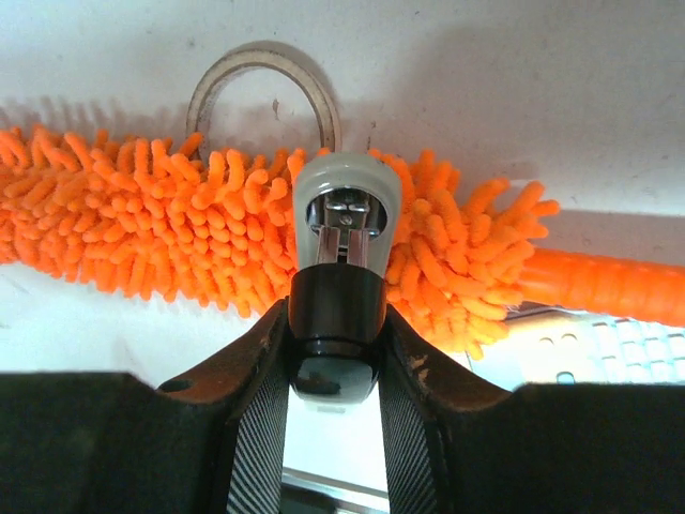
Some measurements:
What's the camera depth reading for pixel 152,358 in centimeters? Answer in JSON.
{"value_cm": 31.0}
What's the camera depth reading for pixel 567,18 in centimeters? Answer in JSON.
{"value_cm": 17.7}
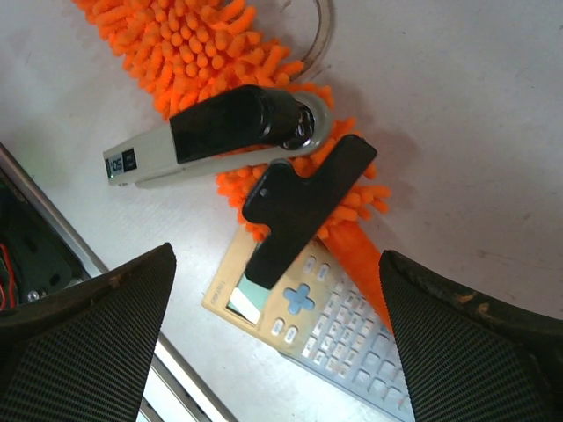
What's the camera depth reading for pixel 306,174 in centimeters? Answer in JSON.
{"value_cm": 20.2}
What's the camera depth reading for pixel 155,206 in centimeters? Answer in JSON.
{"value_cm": 26.4}
